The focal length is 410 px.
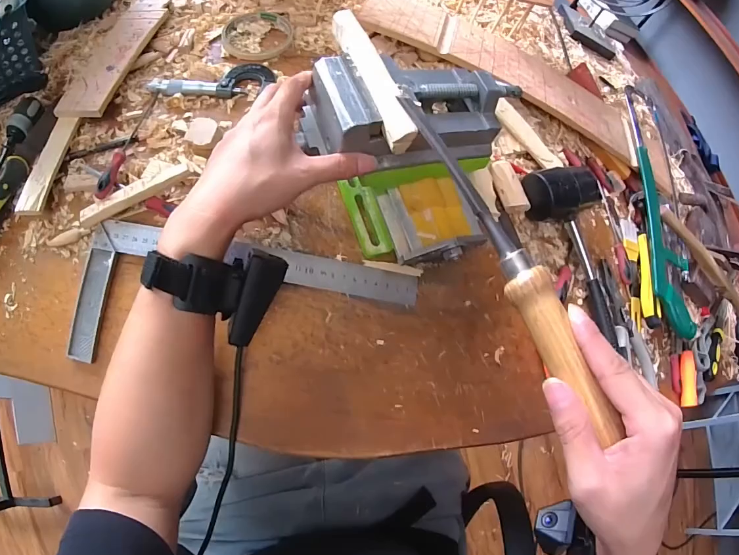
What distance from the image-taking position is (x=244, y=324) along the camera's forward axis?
28.2cm

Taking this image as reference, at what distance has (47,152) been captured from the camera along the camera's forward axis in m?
0.30

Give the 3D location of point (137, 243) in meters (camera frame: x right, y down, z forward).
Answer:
(-0.200, -0.032, 0.308)

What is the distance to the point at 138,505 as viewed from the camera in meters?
0.21

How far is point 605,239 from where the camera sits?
1.494 feet

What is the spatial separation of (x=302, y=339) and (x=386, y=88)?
208 millimetres

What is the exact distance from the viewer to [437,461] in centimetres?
55.0

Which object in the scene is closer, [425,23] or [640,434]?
[640,434]

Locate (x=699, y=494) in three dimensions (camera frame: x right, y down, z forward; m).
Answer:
(1.611, 0.993, 1.233)

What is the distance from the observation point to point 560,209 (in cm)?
38.7

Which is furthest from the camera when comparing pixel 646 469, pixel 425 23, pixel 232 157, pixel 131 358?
pixel 425 23

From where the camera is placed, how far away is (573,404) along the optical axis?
18.7 cm

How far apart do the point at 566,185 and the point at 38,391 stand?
118.4 centimetres

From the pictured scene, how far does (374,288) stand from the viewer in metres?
0.36

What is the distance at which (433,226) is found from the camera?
34.0 centimetres

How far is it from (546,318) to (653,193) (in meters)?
0.42

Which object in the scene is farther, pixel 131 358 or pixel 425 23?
pixel 425 23

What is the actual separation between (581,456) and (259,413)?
0.24m

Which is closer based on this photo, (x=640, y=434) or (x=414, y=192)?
(x=640, y=434)

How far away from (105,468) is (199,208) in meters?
0.19

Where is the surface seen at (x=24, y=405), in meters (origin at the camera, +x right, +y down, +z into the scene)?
(-0.880, 0.310, 0.708)

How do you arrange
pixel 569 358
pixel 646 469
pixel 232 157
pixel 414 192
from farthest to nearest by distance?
pixel 414 192
pixel 232 157
pixel 569 358
pixel 646 469

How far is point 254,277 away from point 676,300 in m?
0.50
